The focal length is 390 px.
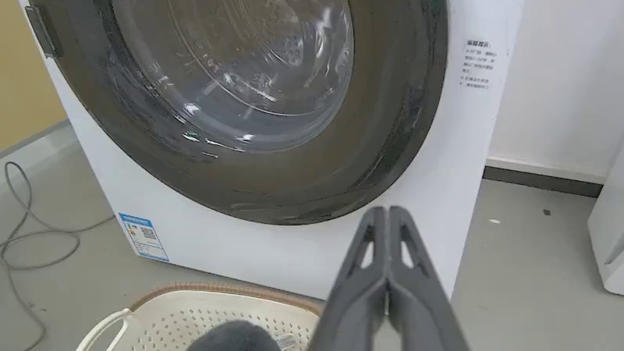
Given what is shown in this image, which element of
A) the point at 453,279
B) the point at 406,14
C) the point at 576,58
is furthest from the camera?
the point at 576,58

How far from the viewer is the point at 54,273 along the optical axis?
836mm

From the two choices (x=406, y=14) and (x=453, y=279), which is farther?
(x=453, y=279)

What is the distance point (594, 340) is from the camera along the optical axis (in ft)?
1.890

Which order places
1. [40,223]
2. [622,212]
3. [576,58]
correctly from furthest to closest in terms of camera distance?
1. [40,223]
2. [576,58]
3. [622,212]

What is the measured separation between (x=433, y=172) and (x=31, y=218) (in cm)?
97.1

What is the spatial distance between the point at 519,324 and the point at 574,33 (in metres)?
0.594

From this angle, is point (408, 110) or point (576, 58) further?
point (576, 58)

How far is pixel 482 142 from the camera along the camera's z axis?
39.9 centimetres

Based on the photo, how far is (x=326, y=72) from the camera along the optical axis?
47.9cm

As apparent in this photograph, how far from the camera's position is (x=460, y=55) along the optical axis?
0.362m

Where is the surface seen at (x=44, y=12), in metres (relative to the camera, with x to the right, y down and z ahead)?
(-0.301, -0.184, 0.495)

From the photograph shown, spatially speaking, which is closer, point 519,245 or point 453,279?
point 453,279

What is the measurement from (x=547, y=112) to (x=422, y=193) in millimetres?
562

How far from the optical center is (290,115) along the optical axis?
52.6 centimetres

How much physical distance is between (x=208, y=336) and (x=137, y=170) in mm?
279

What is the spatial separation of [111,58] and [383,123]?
354 millimetres

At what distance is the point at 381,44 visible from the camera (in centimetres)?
36.1

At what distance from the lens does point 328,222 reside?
558mm

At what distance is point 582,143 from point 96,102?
946 mm

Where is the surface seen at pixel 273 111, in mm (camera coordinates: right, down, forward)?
(-49, -85, 542)

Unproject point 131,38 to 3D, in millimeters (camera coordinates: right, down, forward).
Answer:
(-220, -169, 528)

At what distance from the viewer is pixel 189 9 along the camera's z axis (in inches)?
20.29
